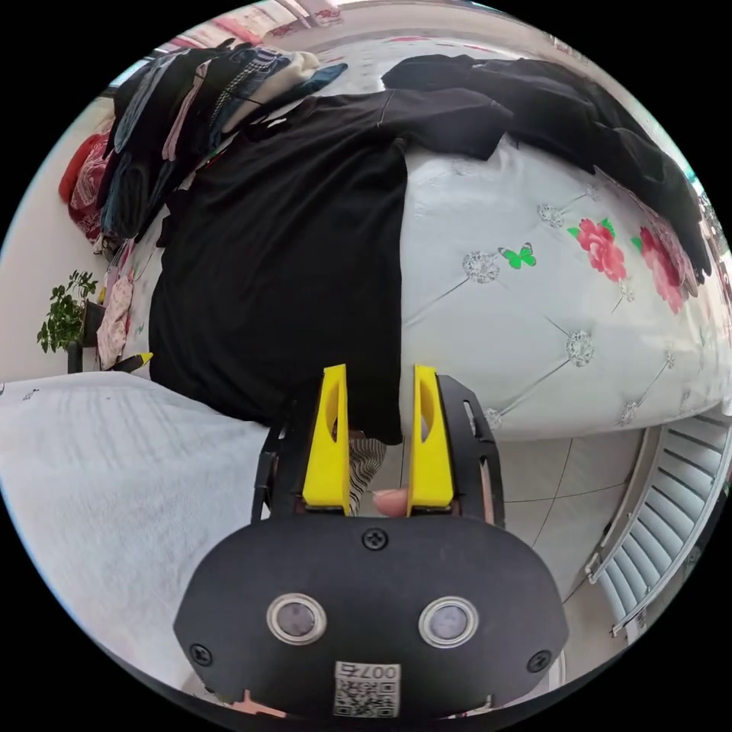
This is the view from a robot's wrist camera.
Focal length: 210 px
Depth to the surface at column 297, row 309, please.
8.3 in

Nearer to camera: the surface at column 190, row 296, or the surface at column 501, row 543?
The surface at column 501, row 543

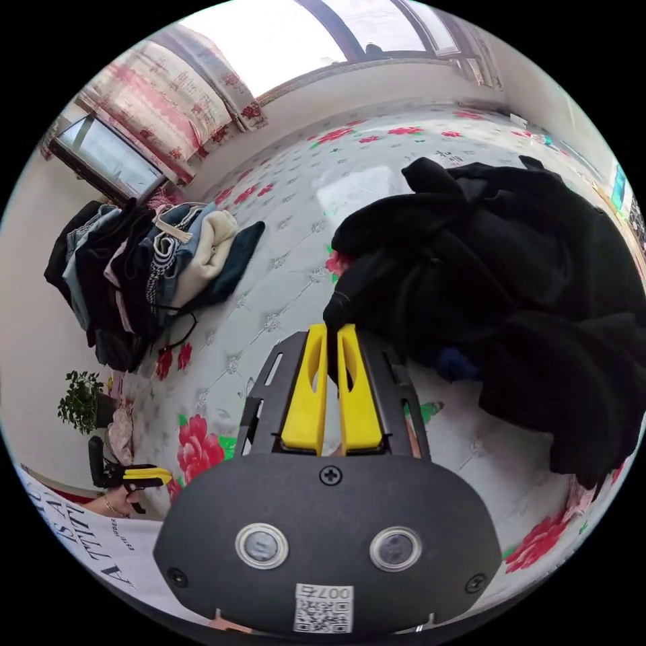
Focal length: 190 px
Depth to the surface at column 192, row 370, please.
16.0 in

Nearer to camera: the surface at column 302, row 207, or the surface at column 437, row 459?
The surface at column 437, row 459

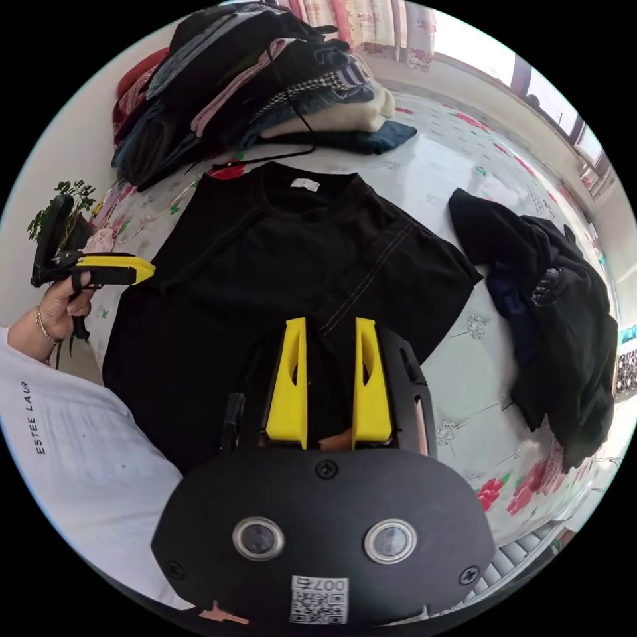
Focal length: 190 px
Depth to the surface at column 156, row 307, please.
9.8 in

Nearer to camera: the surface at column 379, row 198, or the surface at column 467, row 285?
The surface at column 467, row 285

